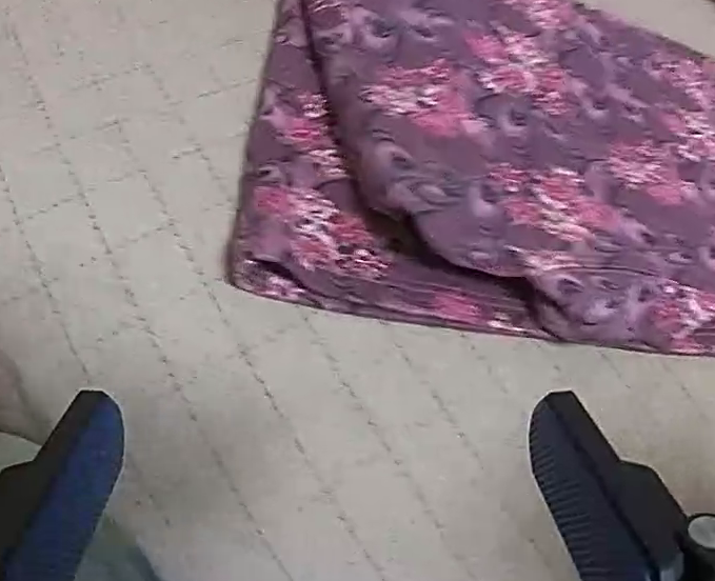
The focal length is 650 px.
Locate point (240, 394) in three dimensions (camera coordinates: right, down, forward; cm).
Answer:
(-4.7, 4.2, 25.8)

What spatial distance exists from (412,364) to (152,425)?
0.115 metres

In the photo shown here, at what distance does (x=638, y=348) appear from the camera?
1.060ft

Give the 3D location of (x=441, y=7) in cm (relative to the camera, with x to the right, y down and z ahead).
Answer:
(5.3, -17.2, 36.8)

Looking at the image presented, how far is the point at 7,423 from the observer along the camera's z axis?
0.225 meters

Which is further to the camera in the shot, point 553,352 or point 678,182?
point 678,182

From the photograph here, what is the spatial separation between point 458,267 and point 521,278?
1.39 inches

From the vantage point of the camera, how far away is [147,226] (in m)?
0.281

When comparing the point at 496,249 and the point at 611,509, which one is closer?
the point at 611,509

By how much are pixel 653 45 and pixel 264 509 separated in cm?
44.3

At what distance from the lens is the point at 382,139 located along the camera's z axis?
0.315 metres

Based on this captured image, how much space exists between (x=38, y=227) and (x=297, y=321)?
125 millimetres

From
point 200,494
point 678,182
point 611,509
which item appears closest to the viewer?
point 611,509

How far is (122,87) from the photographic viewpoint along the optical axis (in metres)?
0.316

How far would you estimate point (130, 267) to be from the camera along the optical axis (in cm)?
27.0

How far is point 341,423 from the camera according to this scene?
265 mm

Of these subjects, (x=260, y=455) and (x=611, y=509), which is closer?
(x=611, y=509)

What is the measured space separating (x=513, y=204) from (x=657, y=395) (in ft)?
0.420

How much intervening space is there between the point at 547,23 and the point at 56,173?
1.061 ft

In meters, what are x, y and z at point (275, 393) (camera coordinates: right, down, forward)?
(-0.033, 0.042, 0.263)

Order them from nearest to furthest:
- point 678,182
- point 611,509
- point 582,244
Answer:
point 611,509, point 582,244, point 678,182

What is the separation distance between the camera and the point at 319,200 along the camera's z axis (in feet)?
1.005

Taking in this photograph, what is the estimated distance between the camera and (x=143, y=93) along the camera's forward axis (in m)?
0.319
